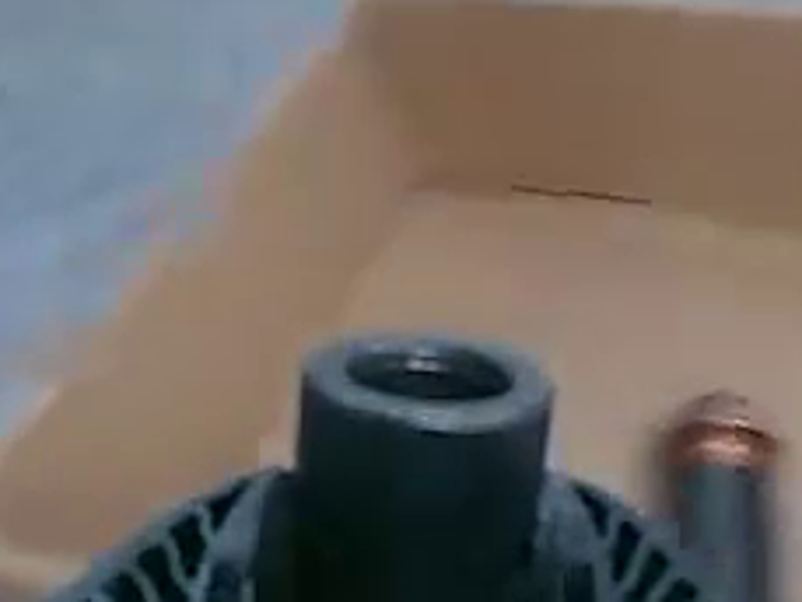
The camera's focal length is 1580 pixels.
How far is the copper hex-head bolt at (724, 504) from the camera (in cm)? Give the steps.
Real size ≈ 1.7 cm
Endpoints: (666, 503), (771, 506)
Size in the image = √((771 − 666)² + (506 − 503)²) = 105 px
Depth = focal length × real size ÷ size in the image = 1580 × 1.7 ÷ 105 = 25.6 cm
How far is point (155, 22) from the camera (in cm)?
43.4
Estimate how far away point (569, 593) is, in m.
0.12
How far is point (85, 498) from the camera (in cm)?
25.2
